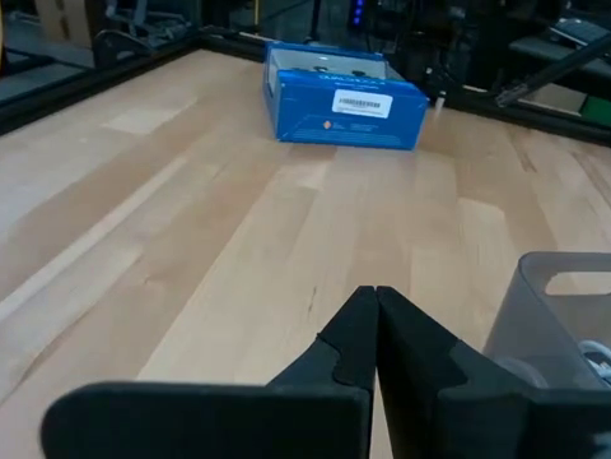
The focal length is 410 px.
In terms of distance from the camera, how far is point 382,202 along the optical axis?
0.402m

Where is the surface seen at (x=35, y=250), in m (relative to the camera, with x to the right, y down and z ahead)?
(-0.178, 0.014, 0.284)

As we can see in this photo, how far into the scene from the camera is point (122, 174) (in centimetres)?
37.5

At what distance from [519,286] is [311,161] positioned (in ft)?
0.934

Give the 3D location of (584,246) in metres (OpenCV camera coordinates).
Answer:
(0.282, 0.017, 0.392)

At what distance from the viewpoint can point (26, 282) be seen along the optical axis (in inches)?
10.30

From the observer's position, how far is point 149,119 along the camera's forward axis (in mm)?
472

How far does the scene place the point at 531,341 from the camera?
197mm

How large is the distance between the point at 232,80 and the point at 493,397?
638 millimetres

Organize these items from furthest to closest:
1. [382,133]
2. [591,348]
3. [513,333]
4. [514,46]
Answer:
1. [514,46]
2. [382,133]
3. [591,348]
4. [513,333]

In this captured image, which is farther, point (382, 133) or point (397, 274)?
point (382, 133)

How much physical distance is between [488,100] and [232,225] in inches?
20.99

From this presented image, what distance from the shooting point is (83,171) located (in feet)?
1.210

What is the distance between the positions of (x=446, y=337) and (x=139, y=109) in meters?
0.496

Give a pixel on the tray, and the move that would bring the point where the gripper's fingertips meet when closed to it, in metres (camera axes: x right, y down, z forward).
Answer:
(588, 306), offset (0.160, 0.029, 0.137)

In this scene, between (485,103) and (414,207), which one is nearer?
(414,207)

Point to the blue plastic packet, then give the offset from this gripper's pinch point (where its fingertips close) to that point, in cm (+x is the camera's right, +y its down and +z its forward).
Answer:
(339, 98), offset (1.9, -16.3, 34.3)

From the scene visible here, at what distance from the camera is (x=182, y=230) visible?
0.324 meters

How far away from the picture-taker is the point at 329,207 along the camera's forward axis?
0.379 m
